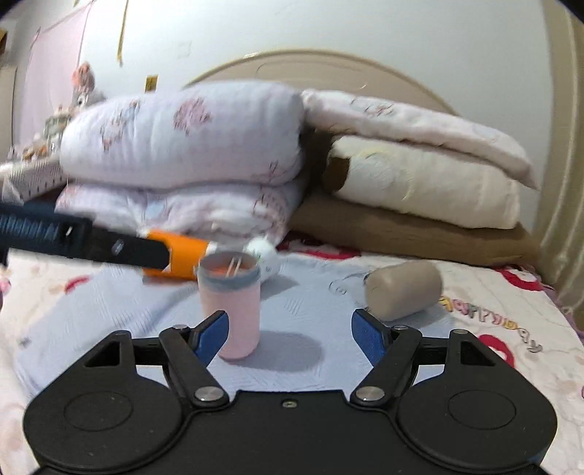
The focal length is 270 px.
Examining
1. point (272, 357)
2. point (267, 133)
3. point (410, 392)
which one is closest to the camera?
point (410, 392)

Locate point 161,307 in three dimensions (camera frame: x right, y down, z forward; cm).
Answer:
(-18.7, 7.8, 35.5)

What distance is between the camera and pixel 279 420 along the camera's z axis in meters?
0.050

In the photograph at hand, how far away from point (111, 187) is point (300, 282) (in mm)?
503

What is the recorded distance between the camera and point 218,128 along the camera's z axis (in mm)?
446

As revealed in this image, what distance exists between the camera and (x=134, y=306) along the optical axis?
0.355m

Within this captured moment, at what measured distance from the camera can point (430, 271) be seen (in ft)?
1.198

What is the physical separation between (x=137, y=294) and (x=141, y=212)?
0.245 meters

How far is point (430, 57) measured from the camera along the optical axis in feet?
2.450

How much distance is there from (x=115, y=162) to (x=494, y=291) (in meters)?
0.896

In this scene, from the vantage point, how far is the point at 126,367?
61mm

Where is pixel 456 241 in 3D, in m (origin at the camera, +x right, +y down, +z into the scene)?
(0.392, -0.028, 0.555)

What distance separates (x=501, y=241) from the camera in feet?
1.733

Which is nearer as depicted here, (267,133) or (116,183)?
(267,133)

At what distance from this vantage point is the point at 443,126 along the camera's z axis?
19.49 inches

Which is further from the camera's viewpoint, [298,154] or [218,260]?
[298,154]

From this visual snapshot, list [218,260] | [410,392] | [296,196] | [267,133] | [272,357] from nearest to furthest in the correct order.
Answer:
[410,392] < [218,260] < [272,357] < [267,133] < [296,196]

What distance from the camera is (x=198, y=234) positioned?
1.769ft

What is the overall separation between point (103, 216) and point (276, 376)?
551 mm

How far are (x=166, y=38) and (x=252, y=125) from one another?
1.077 m

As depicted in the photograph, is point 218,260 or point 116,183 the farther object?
point 116,183

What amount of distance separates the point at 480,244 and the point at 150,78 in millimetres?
1512

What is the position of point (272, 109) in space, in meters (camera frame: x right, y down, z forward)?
(-0.032, -0.260, 0.442)
